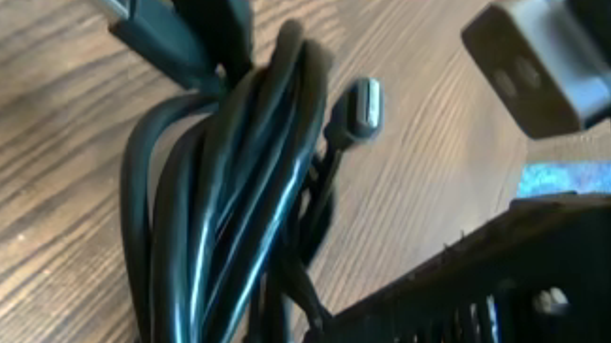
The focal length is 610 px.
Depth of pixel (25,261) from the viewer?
0.163 m.
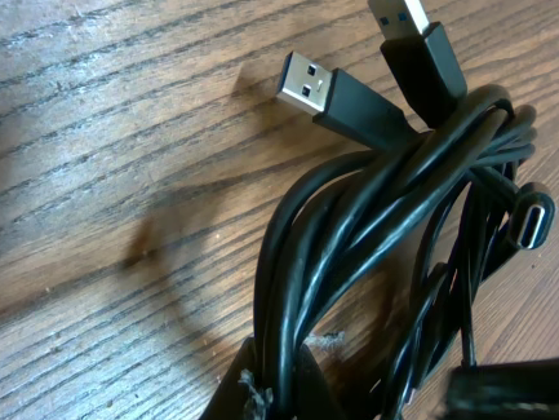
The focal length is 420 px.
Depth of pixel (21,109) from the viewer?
0.090 m.
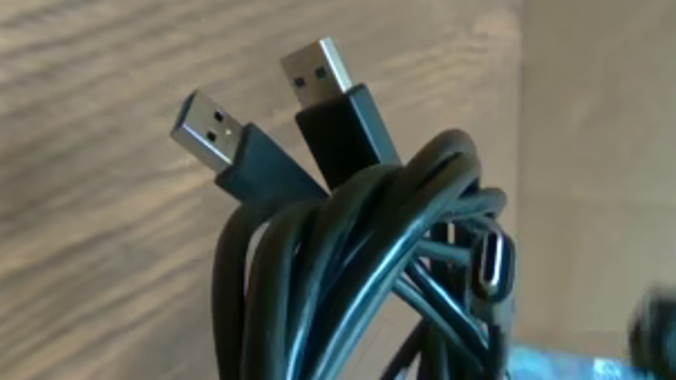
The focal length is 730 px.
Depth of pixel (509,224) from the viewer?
0.917 m.
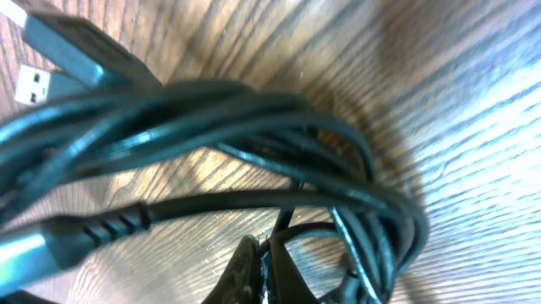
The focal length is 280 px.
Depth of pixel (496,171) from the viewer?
0.081 m.
